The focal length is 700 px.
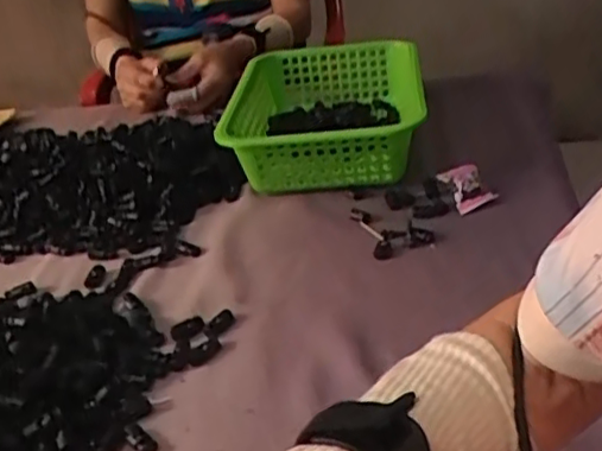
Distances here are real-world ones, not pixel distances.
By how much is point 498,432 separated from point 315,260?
0.38 m

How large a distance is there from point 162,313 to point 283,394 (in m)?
0.15

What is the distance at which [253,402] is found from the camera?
51.1 centimetres

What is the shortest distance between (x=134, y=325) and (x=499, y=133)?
57.5cm

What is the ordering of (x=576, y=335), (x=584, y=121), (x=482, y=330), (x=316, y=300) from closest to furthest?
1. (x=576, y=335)
2. (x=482, y=330)
3. (x=316, y=300)
4. (x=584, y=121)

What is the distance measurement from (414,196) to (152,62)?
1.638ft

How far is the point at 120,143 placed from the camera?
81.7 centimetres

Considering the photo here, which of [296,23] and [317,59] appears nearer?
[317,59]

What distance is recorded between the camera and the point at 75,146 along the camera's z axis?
831 millimetres

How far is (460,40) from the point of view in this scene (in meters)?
1.52

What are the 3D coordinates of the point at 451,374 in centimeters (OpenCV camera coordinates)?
(6.6, 6.5, 30.6)

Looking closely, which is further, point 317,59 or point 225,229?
point 317,59

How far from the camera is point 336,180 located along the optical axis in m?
0.76

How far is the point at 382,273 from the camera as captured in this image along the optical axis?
0.63 m

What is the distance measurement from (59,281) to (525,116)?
0.66 metres

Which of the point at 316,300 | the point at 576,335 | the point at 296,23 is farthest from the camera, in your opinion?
the point at 296,23

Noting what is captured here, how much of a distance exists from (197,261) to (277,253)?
3.08 inches

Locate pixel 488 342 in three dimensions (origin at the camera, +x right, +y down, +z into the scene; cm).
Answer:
(8.7, 5.4, 32.3)

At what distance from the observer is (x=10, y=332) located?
0.56 meters

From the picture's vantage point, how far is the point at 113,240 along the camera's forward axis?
2.388 ft

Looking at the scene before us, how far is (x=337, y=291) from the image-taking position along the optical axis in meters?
0.62

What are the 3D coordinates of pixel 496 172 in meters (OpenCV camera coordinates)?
(0.203, -0.055, 0.722)
